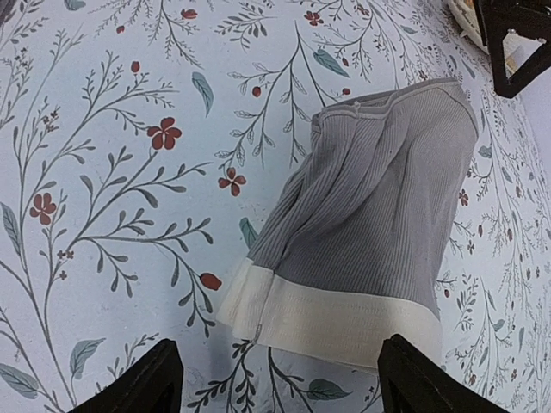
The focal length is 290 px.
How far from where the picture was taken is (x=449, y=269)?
0.676 ft

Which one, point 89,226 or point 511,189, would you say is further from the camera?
point 511,189

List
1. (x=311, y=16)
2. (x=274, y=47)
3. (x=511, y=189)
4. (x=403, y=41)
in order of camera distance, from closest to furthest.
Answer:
(x=274, y=47)
(x=311, y=16)
(x=403, y=41)
(x=511, y=189)

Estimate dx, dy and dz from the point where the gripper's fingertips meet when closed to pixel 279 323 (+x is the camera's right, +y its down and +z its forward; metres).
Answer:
(0.000, 0.009, 0.048)

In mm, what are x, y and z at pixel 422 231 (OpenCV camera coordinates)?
(89, 16, 164)

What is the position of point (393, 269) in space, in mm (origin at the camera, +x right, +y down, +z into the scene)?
(62, 35, 145)

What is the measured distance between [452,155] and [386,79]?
8.5 cm

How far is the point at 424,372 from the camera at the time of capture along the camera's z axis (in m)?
0.064

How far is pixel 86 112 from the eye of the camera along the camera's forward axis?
0.441 feet

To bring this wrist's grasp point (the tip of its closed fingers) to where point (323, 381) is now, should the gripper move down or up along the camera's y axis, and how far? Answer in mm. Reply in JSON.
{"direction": "down", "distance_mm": 52}

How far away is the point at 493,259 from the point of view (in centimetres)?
23.6

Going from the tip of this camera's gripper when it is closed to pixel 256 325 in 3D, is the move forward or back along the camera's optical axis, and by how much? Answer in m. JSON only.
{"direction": "forward", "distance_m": 0.046}

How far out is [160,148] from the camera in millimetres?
146

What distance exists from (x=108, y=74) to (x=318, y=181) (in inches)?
5.41

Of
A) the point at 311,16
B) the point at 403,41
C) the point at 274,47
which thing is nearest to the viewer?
the point at 274,47

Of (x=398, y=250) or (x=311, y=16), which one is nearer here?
(x=398, y=250)

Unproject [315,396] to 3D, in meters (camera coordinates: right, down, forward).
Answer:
(0.023, 0.113, 0.146)

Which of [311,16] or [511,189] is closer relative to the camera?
[311,16]

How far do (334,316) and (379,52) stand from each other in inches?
8.94

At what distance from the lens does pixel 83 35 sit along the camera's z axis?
0.140m

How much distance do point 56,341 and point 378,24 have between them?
0.357 metres

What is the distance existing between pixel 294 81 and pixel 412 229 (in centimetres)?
12.3

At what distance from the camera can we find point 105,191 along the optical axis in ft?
0.431

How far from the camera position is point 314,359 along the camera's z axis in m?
0.152

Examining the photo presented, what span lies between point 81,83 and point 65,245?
0.093m

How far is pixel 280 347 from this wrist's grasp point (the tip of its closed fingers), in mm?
52

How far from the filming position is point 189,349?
0.130m
